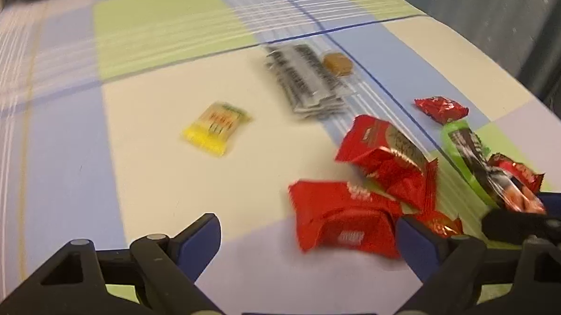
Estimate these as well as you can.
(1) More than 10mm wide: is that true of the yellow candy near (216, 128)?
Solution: Yes.
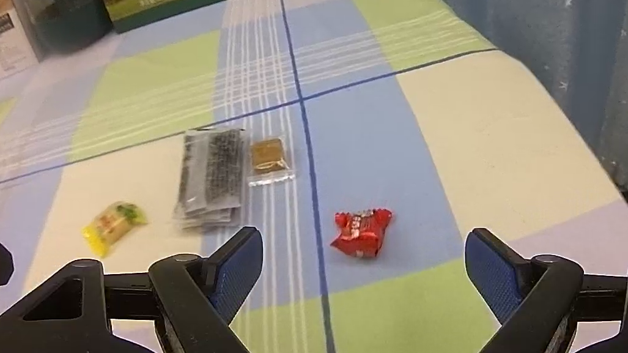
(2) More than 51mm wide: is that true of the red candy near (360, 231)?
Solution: No.
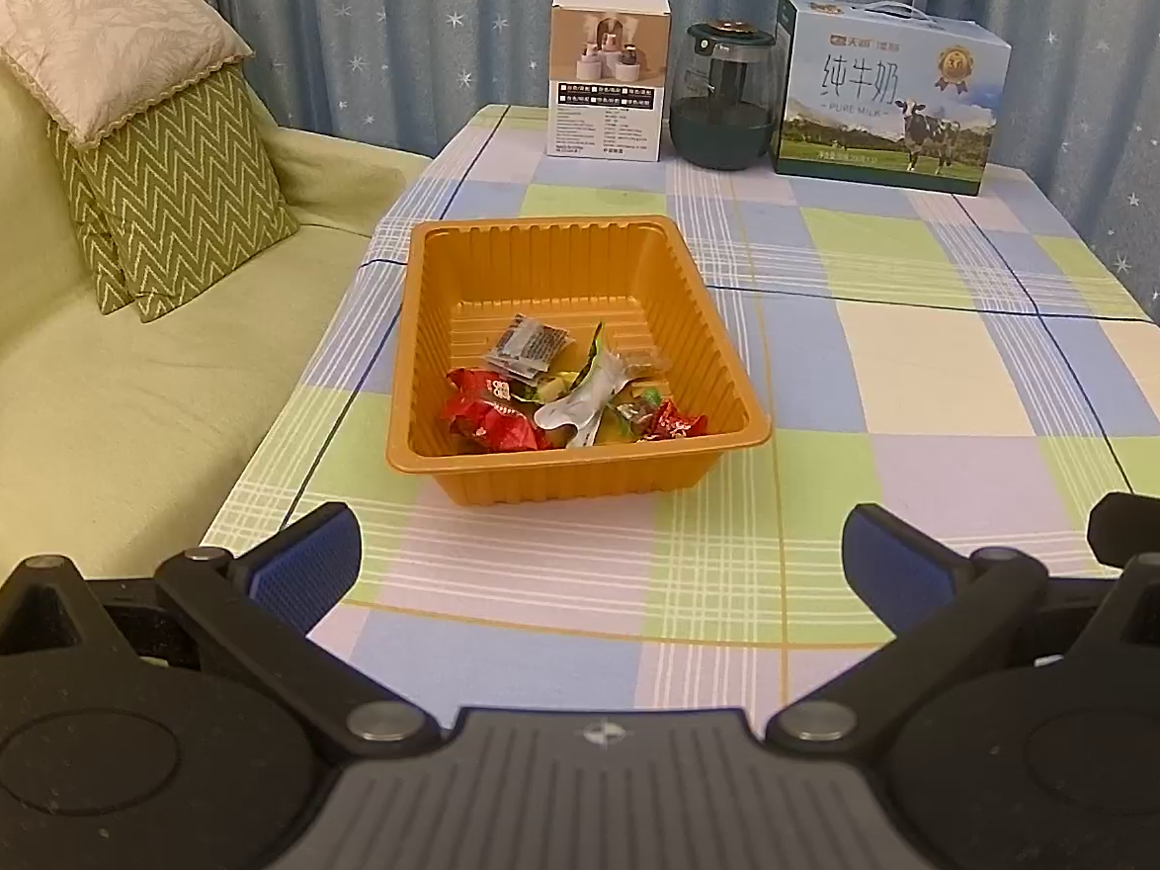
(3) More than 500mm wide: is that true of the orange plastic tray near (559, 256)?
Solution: No.
